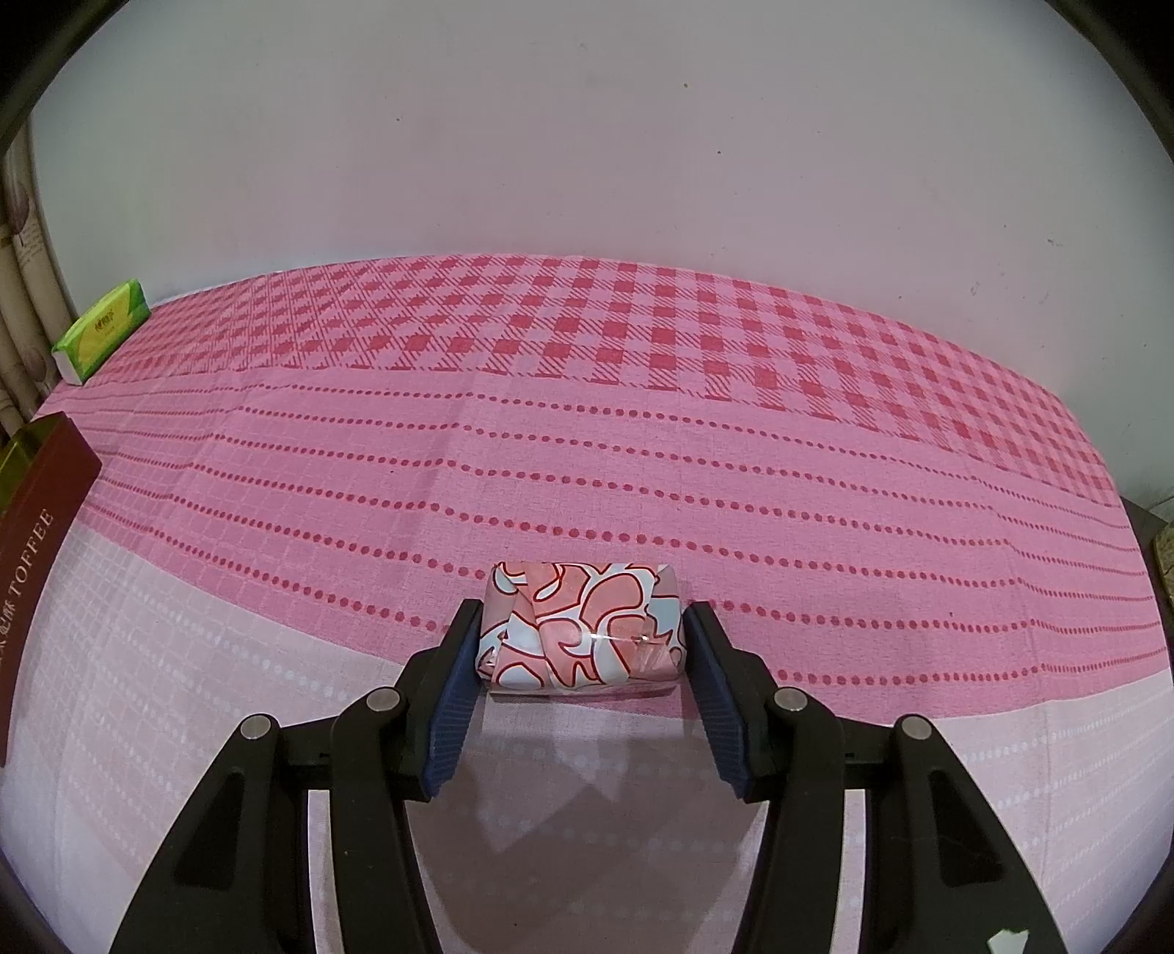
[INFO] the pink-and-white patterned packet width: 3 centimetres
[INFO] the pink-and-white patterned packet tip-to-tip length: 5 centimetres
